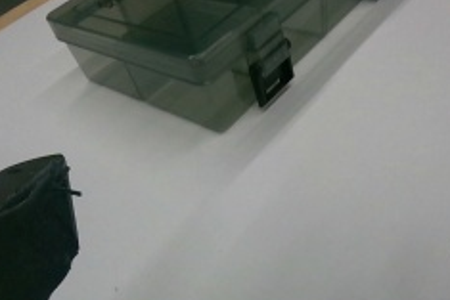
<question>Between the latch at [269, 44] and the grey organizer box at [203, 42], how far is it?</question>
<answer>3.3 centimeters</answer>
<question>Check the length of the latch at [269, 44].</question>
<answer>3.9 centimeters</answer>
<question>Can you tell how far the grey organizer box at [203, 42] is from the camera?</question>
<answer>18.6 centimeters</answer>
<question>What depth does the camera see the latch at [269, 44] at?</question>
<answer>19.9 centimeters</answer>
